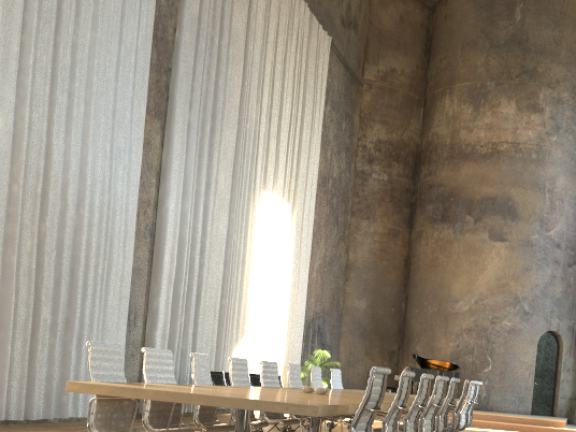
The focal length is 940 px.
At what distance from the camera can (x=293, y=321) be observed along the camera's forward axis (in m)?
21.1

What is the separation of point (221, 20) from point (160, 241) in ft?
13.7

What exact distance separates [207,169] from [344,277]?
1013 centimetres

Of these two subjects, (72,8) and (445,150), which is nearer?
(72,8)

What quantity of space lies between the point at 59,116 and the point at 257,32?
6955mm

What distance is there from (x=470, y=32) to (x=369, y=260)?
21.6 ft

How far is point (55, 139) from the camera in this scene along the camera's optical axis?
11.9 meters

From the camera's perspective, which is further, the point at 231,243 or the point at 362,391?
the point at 231,243

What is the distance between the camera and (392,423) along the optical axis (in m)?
6.95

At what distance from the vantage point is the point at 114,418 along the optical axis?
6381 mm

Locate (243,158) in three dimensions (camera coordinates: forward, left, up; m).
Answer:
(17.91, 0.79, 1.01)

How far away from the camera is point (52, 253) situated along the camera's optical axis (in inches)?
468

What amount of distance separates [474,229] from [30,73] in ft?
51.6

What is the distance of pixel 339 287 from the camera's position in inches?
998

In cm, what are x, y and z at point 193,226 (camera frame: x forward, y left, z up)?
(1590, 152, -19)

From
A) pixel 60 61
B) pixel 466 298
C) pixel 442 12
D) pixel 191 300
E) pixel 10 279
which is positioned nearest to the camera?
pixel 10 279

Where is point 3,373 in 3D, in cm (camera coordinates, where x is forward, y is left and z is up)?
(1084, 319, -178)

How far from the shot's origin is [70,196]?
1222 centimetres

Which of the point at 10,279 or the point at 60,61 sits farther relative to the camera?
the point at 60,61

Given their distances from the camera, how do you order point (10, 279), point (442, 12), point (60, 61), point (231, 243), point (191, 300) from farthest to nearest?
point (442, 12) → point (231, 243) → point (191, 300) → point (60, 61) → point (10, 279)

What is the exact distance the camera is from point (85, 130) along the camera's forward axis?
12.6 metres

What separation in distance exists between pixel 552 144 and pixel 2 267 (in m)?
17.5

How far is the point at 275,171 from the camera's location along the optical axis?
19.6 metres
